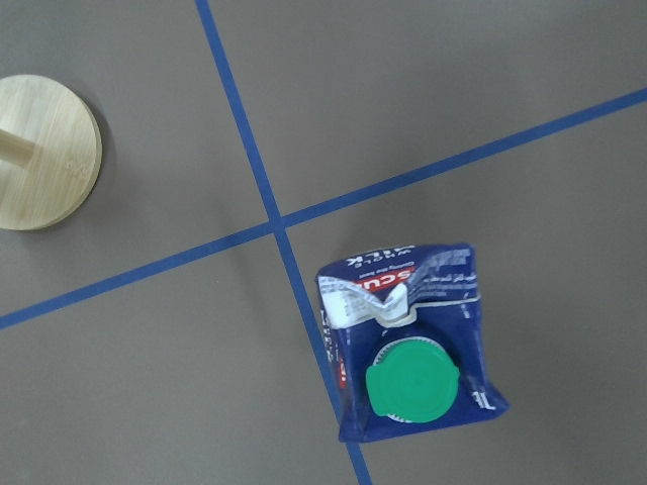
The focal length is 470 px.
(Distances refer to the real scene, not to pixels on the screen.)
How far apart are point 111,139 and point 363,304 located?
0.305 m

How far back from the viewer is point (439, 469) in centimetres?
36.8

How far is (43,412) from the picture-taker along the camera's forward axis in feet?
1.257

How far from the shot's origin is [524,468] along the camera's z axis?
0.365 metres

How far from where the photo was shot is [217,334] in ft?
1.247

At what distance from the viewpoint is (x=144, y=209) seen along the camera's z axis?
1.272ft

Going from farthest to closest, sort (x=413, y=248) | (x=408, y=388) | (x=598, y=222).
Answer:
(x=598, y=222), (x=413, y=248), (x=408, y=388)

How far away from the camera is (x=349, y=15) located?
15.30 inches

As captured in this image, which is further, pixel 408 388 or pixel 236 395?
pixel 236 395

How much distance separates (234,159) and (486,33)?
0.230 meters

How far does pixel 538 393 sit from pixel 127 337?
0.330 metres

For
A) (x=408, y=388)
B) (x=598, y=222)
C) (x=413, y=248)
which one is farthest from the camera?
(x=598, y=222)

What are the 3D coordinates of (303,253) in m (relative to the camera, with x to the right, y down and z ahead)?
(-0.016, 0.006, 0.381)

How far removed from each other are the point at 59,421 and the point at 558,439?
15.71 inches

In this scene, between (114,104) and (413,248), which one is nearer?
(413,248)

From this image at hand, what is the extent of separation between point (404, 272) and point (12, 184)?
337 millimetres

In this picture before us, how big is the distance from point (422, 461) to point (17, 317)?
13.72 inches

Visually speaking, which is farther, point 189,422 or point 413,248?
point 189,422

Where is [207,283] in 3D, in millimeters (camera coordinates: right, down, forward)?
(-94, 31, 382)

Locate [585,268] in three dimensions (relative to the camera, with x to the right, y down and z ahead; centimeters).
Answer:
(20.6, 1.8, 37.0)

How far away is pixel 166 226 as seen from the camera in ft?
1.266

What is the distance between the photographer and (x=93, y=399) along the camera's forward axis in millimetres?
382

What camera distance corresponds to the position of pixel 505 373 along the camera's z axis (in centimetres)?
36.9
